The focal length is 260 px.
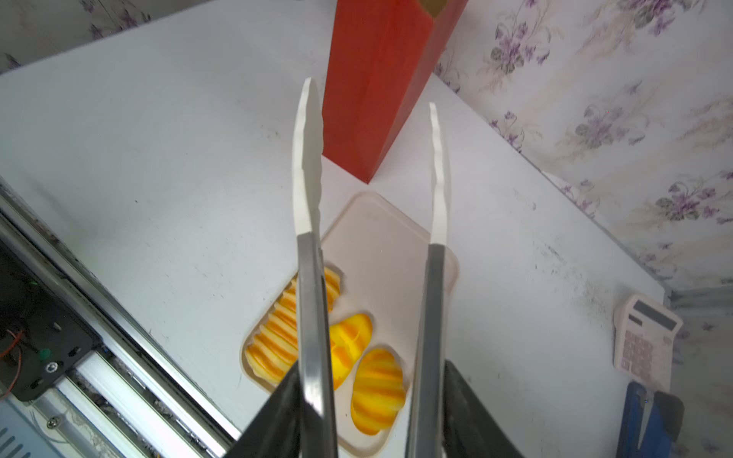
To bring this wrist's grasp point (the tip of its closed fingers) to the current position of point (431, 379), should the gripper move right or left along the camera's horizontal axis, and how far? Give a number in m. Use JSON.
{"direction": "right", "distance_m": 0.019}

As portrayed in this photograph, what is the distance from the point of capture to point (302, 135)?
11.7 centimetres

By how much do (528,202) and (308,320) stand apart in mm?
622

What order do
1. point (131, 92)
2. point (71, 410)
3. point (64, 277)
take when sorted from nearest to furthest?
point (71, 410) < point (64, 277) < point (131, 92)

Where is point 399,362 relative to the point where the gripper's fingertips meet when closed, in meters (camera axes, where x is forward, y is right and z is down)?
(0.281, 0.045, 0.134)

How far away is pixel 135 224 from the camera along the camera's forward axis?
1.133 ft

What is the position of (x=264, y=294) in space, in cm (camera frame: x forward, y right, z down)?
(35.9, -14.5, 8.8)

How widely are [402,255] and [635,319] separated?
1.595 ft

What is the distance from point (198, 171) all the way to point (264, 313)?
228mm

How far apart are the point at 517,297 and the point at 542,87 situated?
0.416 m

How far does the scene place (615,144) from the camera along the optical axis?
532 millimetres

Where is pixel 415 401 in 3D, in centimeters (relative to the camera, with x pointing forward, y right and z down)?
(7.8, 1.4, 4.9)

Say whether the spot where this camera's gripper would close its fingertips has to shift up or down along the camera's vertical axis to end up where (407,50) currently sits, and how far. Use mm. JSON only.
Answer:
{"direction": "up", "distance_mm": 217}

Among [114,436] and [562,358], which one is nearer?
[114,436]

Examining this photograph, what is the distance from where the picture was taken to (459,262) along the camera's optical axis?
1.526 ft

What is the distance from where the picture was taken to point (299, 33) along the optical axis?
546 millimetres

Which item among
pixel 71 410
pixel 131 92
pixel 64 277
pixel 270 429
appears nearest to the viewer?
pixel 270 429

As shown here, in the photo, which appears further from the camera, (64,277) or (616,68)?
(616,68)

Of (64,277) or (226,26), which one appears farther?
(226,26)

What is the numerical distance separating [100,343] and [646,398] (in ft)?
2.746

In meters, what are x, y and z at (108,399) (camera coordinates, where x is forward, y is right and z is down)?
(0.284, -0.287, 0.177)

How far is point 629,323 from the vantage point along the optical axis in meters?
0.498

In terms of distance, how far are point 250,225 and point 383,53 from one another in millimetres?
281

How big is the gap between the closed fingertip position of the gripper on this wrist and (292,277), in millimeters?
299

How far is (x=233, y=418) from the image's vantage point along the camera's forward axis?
30.6 cm

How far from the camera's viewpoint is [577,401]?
1.436ft

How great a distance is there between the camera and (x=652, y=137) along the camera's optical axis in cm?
49.3
